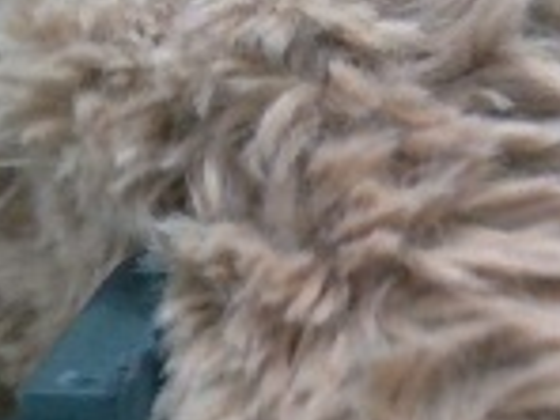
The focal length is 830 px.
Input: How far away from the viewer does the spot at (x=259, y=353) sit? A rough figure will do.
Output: The depth is 75 mm.
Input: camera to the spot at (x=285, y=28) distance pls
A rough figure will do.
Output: It's 81 mm away.
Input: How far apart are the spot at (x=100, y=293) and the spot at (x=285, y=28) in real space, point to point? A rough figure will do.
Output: ~33 mm
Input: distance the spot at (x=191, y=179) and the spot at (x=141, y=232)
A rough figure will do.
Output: About 8 mm apart.
